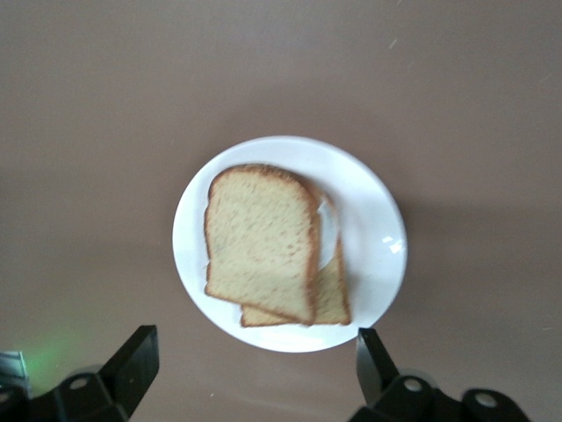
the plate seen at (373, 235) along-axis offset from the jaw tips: 15.7 centimeters
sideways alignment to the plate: 9.7 centimeters to the right
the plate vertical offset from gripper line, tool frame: 2.0 centimeters up
